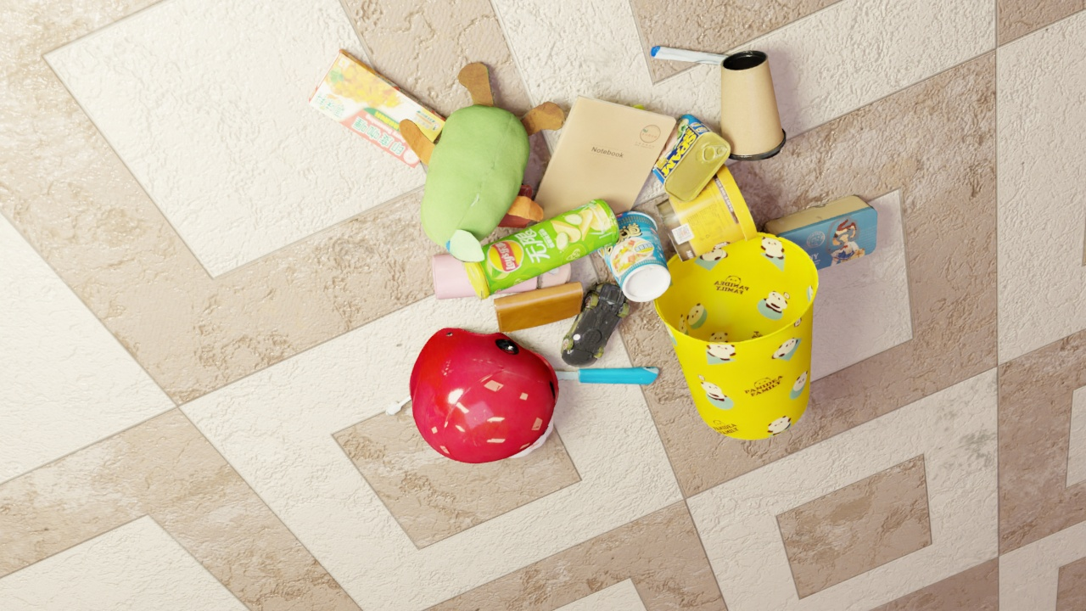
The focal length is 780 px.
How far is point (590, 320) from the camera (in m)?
1.217
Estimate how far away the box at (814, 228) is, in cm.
122.6
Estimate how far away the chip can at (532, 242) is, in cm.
108.0
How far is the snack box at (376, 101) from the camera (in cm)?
99.0
